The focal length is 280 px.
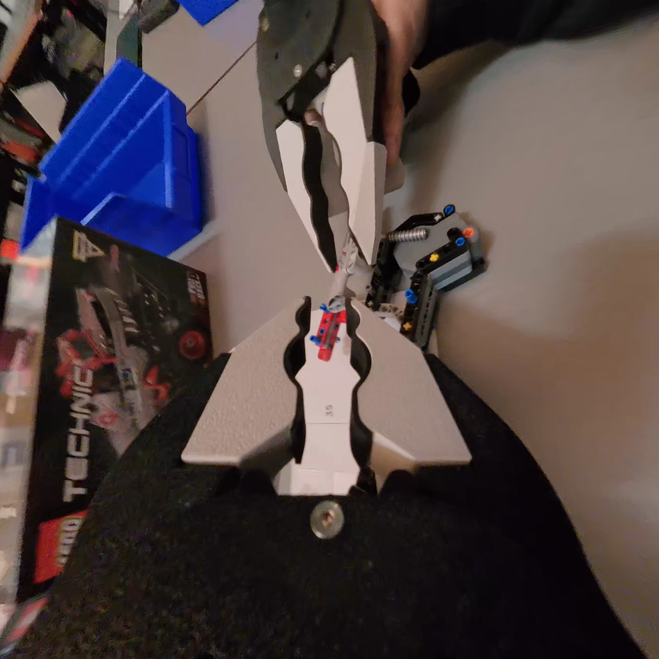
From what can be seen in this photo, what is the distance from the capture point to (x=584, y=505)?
148mm

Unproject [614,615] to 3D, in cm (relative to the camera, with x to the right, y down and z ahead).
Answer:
(4.4, 4.4, 4.3)

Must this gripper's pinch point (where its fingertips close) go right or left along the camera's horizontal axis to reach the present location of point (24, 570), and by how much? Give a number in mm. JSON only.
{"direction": "left", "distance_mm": 168}

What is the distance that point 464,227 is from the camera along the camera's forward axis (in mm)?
173

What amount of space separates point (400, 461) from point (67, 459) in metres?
0.229

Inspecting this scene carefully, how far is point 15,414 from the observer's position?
7.50 inches

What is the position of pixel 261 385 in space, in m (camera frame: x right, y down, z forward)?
(-0.021, 0.017, 0.083)

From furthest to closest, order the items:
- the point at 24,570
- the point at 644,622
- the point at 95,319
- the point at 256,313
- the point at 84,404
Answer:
the point at 256,313
the point at 95,319
the point at 84,404
the point at 24,570
the point at 644,622

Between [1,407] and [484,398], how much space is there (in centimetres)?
34.9

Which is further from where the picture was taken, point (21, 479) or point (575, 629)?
point (21, 479)

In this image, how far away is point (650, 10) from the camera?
0.557 ft

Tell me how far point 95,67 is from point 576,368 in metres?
4.131

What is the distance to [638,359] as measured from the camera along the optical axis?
14.8 centimetres

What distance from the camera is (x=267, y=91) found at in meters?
0.179

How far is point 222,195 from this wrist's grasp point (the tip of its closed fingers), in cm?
29.5

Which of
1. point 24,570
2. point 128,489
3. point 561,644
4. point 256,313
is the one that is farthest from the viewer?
point 256,313

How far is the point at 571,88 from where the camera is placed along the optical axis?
18.5 cm

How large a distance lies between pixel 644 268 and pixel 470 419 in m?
0.168

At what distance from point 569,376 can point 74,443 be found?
12.48 inches

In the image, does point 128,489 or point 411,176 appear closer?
point 128,489

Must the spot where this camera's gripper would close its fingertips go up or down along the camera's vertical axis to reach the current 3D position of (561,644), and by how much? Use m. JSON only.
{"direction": "down", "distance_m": 0.057}

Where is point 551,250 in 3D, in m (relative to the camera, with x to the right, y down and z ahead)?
(0.140, -0.050, 0.175)

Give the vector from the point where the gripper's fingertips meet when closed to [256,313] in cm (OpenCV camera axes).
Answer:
(-7.7, -0.2, 13.9)

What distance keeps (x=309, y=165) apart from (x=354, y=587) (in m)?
0.205

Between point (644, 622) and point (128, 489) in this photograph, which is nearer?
point (128, 489)

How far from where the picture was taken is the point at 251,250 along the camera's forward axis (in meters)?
0.314

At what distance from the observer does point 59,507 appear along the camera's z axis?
0.171 m
